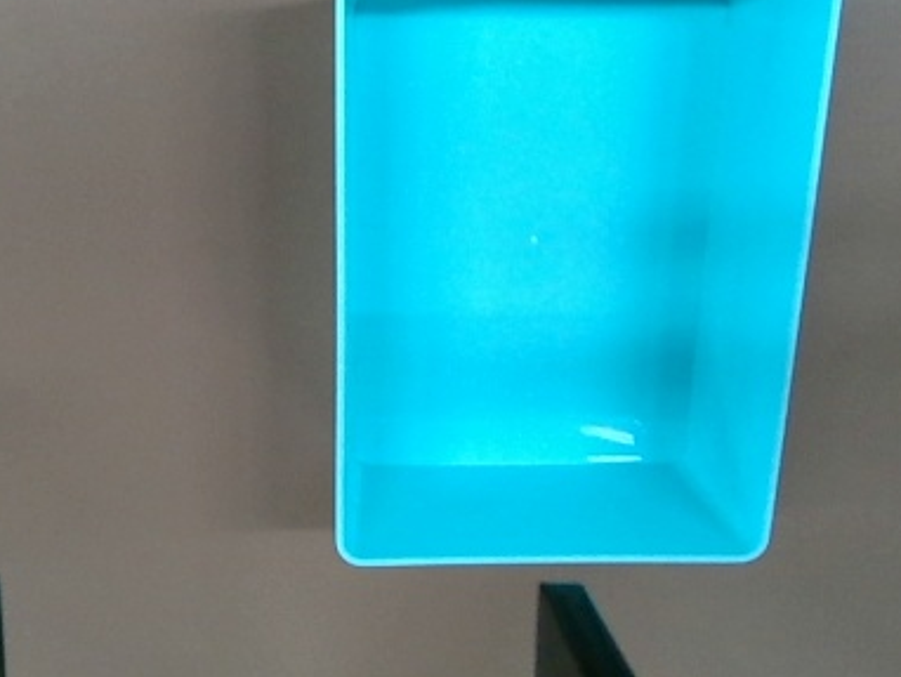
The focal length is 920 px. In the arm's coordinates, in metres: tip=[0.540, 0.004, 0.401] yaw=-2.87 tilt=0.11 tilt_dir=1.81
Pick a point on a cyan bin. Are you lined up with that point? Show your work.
Cyan bin: pixel (746, 265)
Where the gripper would land: (314, 233)
Offset right in the picture ≈ 0.224 m
Offset up in the picture ≈ -0.011 m
Picture right, in the arm's axes = (cos(yaw), sin(yaw)) = (cos(-2.87), sin(-2.87)) = (-0.963, -0.268)
Picture up, in the arm's axes = (-sin(yaw), cos(yaw)) = (0.268, -0.963)
Move = offset right × picture right + offset up × picture up = 0.224 × (-0.963, -0.268) + (-0.011) × (0.268, -0.963) = (-0.219, -0.049) m
Target = tip + move = (0.540, 0.004) + (-0.219, -0.049) = (0.321, -0.045) m
Length of the move = √((-0.219)² + (-0.049)²) = 0.224 m
Lined up (within 0.02 m)? 0.224 ≥ 0.02, so no
